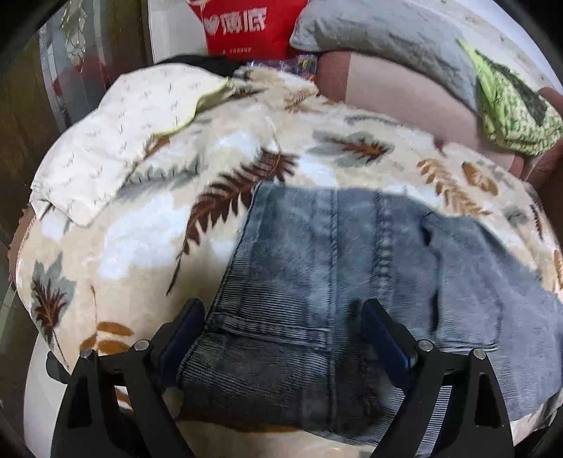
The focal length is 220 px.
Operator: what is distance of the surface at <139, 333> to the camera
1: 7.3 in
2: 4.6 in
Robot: 2: 4.6 in
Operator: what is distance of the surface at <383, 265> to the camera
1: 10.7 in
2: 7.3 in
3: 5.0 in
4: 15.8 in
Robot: 3: 5.0 in
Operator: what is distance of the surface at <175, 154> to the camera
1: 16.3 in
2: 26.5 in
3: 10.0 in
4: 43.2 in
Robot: 3: 10.0 in
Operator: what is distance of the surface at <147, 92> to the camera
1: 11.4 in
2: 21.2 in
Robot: 1: 11.4 in
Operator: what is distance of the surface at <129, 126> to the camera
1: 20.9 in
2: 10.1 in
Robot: 2: 10.1 in
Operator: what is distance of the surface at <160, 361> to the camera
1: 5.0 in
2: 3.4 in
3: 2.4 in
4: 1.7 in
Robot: 3: 2.4 in
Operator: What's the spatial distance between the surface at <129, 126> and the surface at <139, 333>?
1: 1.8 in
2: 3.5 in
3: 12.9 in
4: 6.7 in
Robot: 3: 12.9 in
